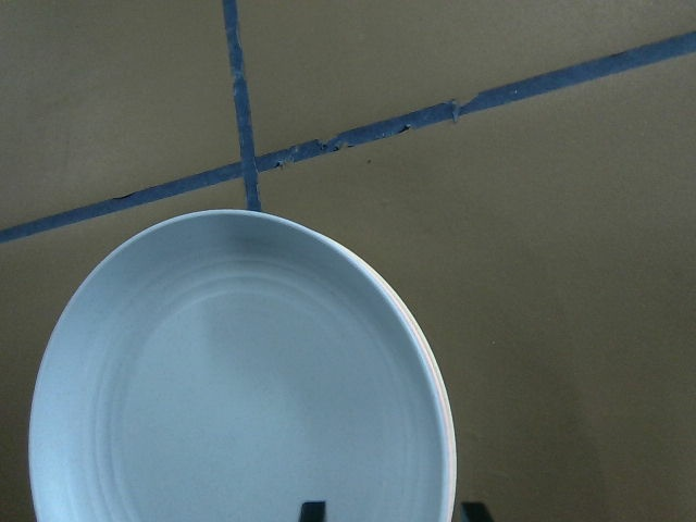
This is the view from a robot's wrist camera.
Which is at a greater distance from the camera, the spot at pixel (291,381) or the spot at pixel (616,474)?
the spot at pixel (291,381)
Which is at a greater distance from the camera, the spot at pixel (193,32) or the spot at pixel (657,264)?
the spot at pixel (193,32)
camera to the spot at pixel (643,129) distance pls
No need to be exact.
237 mm
